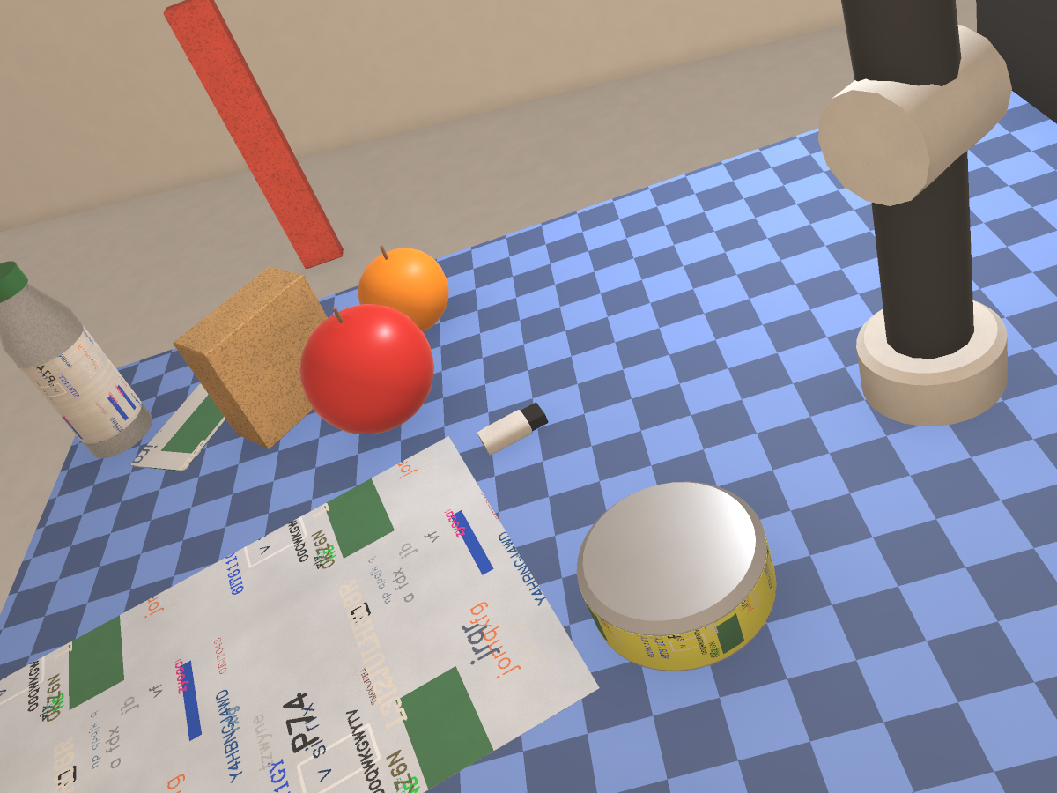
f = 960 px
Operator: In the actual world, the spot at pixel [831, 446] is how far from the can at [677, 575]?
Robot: Estimated: 12.6 centimetres.
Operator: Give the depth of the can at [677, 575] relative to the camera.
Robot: The camera is 41.0 centimetres from the can at [677, 575].
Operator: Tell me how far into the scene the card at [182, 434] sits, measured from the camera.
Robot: Somewhere near 68.2 centimetres.
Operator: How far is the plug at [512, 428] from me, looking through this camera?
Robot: About 55.6 centimetres.
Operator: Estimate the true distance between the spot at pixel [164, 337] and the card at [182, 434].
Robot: Close to 222.2 centimetres.
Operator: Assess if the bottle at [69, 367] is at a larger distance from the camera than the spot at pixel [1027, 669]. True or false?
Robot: true
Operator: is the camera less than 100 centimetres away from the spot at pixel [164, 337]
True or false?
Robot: false
